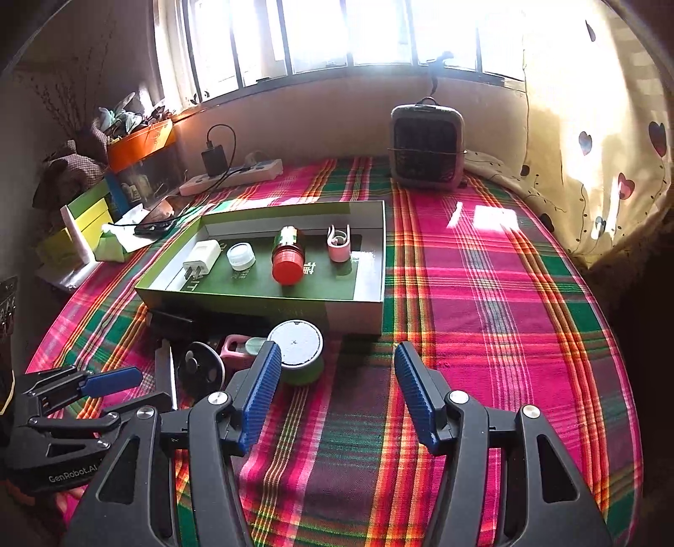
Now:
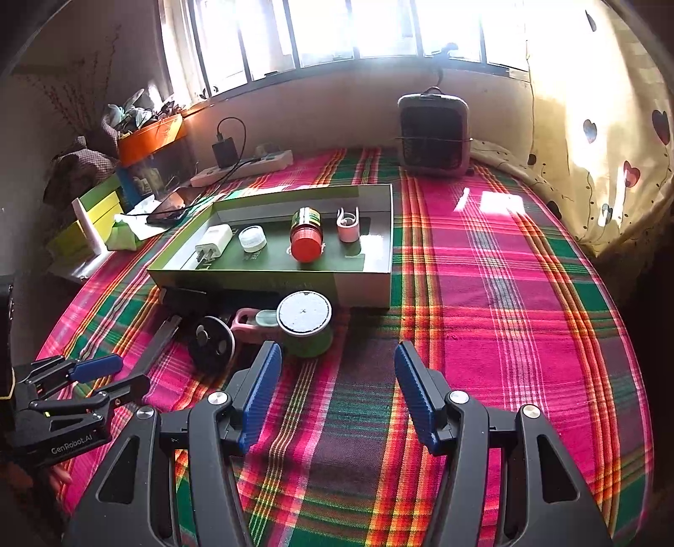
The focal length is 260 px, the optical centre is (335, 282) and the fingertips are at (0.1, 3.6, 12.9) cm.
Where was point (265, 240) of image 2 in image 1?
[254, 258]
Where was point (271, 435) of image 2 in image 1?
[265, 464]
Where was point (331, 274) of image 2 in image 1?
[322, 302]
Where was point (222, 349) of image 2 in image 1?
[212, 377]
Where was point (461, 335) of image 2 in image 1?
[453, 363]
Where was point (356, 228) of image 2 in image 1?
[347, 248]
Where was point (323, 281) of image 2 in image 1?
[314, 307]
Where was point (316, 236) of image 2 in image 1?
[299, 259]
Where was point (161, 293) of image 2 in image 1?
[148, 315]
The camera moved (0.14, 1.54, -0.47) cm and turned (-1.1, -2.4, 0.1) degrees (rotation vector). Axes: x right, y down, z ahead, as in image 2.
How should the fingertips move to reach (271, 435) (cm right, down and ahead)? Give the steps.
Same point in image 1: (265, 464)
Lens distortion: too large to triangulate
Estimated depth ≈ 13.0 cm
Right of the camera ≈ -3.7 cm
Down from the camera ≈ 9.0 cm
From the fingertips = (right, down, depth) - fingertips = (-3.7, 9.0, 13.0) - (0.1, 3.6, 12.9) = (-3.8, 5.4, 0.1) cm
Between the fingers? no
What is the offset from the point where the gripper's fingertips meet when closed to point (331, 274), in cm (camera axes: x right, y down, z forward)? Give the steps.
Same point in image 1: (322, 302)
Lens distortion: small
Without the rotation = (322, 302) rotated by (1.1, 2.4, -0.1) degrees = (333, 297)
Shift in y = 297 - 274 = 23 px
Pixels from centre = 297 - 282 = 15 px
Depth = (focal length * move down - pixels from centre * move ahead) / shift = (260 * 1.54 - 15 * (-0.47)) / 23 = (400.4 - (-7.05)) / 23 = 407.45 / 23 = 17.7 cm
Right of the camera = (x - centre x) * depth / focal length = (331 - 335) * 17.7 / 260 = -0.3 cm
Down from the camera = (y - centre y) * depth / focal length = (274 - 282) * 17.7 / 260 = -0.5 cm
From the fingertips = (right, down, depth) - fingertips = (-0.3, -0.5, 17.7) - (0.1, 3.6, 12.9) = (-0.4, -4.1, 4.8) cm
Between the fingers? no
